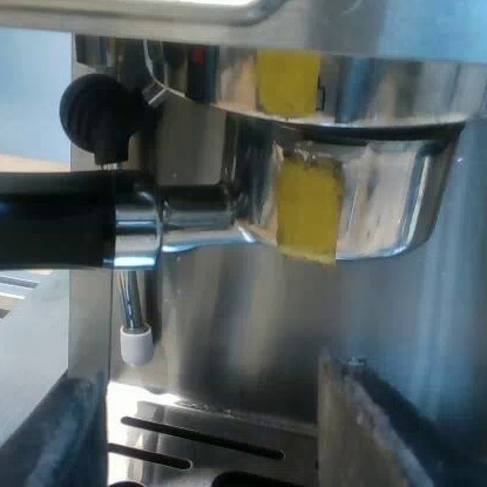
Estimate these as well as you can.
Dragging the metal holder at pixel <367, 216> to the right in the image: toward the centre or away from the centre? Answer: away from the centre
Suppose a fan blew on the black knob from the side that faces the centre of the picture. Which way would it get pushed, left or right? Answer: left
